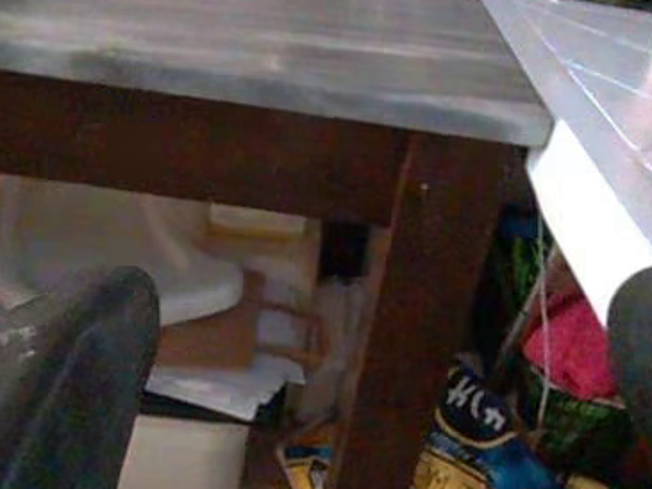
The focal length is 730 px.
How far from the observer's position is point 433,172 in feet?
1.34

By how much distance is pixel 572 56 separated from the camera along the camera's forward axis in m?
0.49

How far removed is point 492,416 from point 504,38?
0.53m

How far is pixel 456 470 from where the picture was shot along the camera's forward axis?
0.83 m

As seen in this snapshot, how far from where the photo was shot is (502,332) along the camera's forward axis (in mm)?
1042

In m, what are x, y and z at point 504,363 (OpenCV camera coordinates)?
(0.241, 0.160, 0.955)

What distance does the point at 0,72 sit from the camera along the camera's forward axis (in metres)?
0.38

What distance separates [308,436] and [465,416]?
21.6cm

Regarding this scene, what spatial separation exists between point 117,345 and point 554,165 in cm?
31.7

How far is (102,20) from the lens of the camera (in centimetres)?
39.2

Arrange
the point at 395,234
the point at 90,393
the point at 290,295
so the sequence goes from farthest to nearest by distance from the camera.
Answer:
the point at 290,295 > the point at 395,234 > the point at 90,393

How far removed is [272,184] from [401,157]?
0.249ft

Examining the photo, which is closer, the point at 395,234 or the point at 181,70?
the point at 181,70

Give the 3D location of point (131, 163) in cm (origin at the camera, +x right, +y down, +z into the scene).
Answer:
(-11.1, -4.6, 41.5)

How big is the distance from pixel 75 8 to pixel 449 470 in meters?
0.65

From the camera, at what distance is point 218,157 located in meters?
0.41

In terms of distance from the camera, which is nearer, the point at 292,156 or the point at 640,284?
the point at 640,284

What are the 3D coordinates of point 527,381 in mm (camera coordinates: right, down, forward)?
(267, 181, 938)

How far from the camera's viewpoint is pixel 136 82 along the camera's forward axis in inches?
14.27

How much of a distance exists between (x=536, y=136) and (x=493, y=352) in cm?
72.5

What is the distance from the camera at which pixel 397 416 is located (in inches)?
20.27

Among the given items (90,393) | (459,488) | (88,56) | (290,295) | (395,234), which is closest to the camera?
(90,393)
